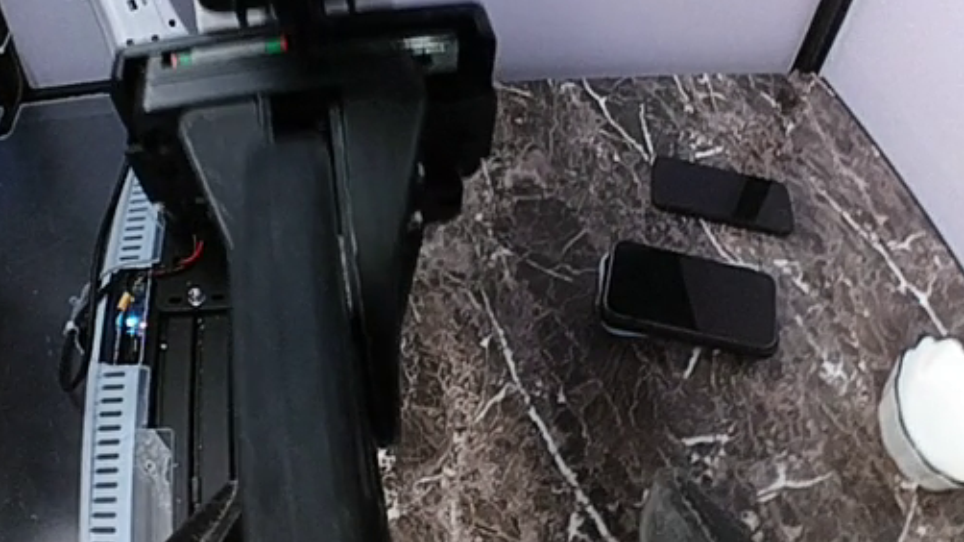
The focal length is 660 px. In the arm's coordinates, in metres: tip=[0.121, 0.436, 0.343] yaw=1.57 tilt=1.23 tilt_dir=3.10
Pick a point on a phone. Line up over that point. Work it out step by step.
Phone: at (657, 295)
Where the gripper would land: below the picture
Gap right in the picture ≈ 0.187 m
Gap up in the picture ≈ 0.256 m
Picture right, in the arm's axes = (cos(yaw), sin(yaw)) = (cos(1.57), sin(1.57)) = (0.001, 1.000)
Picture up, in the arm's axes = (-sin(yaw), cos(yaw)) = (-1.000, 0.001)
Move = gap right * picture right + gap up * picture up = 0.187 * (0.001, 1.000) + 0.256 * (-1.000, 0.001) = (-0.256, 0.187) m
Goal = tip + move = (0.121, 0.436) + (-0.256, 0.187) = (-0.135, 0.623) m
Distance to move = sqrt((-0.256)^2 + 0.187^2) = 0.317 m
Lined up before the move (within 0.02 m)? 0.317 >= 0.02, so no
